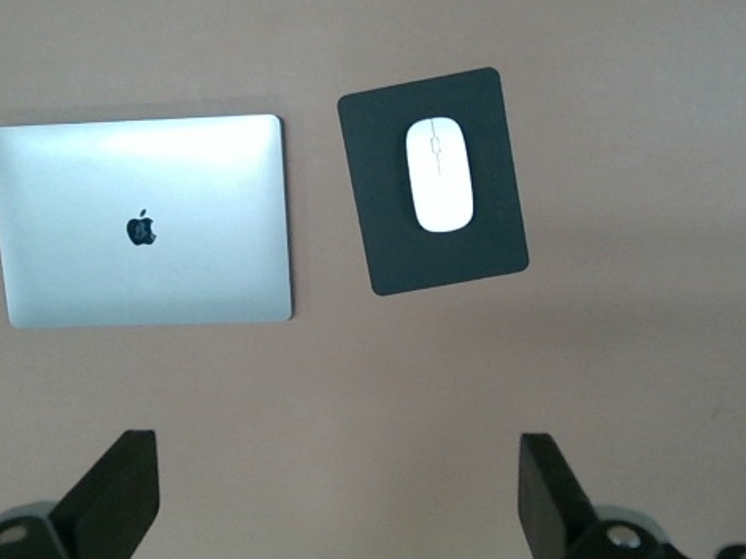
The span of the mouse along its longest direction is 0.112 meters.
The estimated depth of the mouse from the camera is 0.598 meters.
For the mouse, the width is 0.057 meters.
From the mouse near column 438, row 173 to the laptop near column 142, row 243 it is 0.311 meters.
